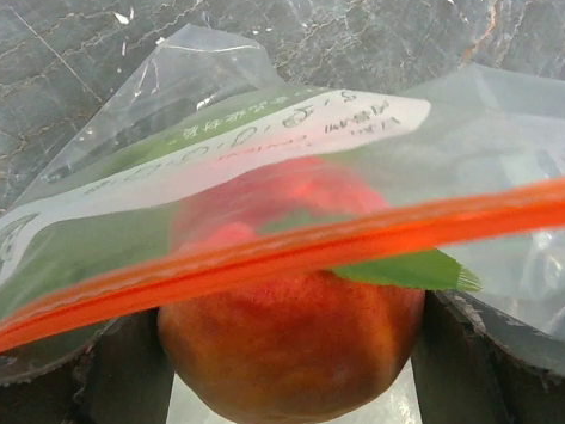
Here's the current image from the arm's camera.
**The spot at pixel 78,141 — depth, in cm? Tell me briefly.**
Close to 25.5 centimetres.

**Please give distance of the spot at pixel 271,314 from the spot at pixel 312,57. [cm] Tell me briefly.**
It's about 27.1 centimetres.

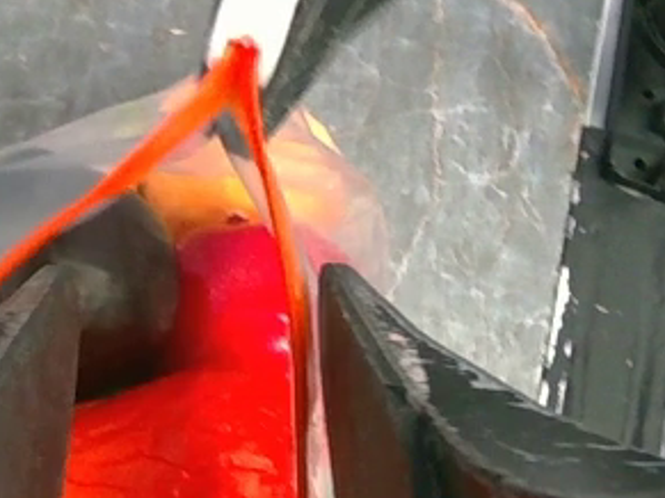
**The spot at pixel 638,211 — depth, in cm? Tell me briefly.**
Close to 45.2 centimetres.

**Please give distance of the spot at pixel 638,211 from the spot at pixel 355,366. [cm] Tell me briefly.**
It's about 36.9 centimetres.

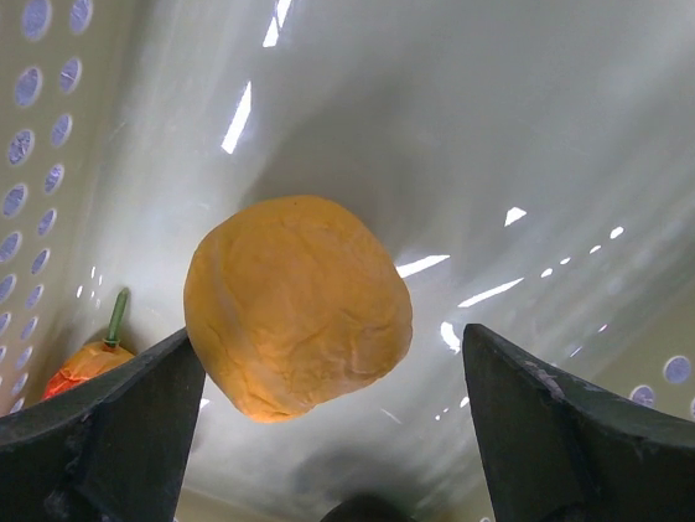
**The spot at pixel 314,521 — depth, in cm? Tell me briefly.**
Close to 24.0 centimetres.

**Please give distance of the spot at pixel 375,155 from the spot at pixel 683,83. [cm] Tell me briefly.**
It's about 8.4 centimetres.

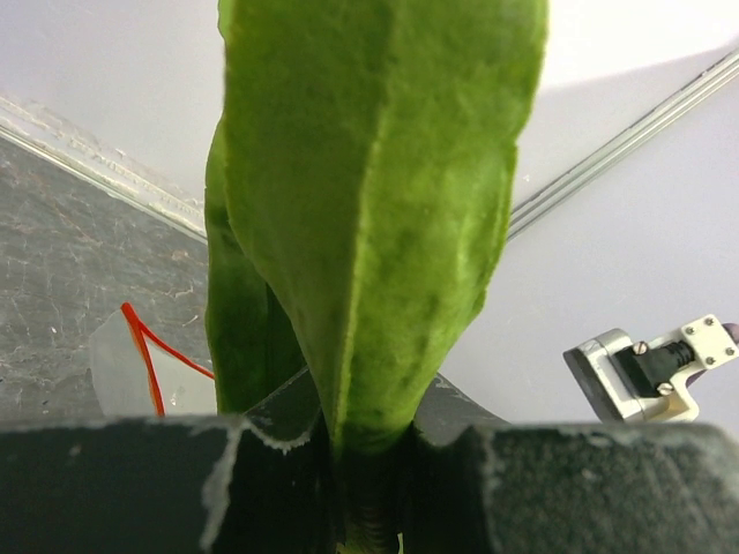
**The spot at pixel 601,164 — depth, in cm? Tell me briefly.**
Close to 87.8 centimetres.

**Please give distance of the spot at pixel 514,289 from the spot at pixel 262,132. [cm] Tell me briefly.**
It's about 87.2 centimetres.

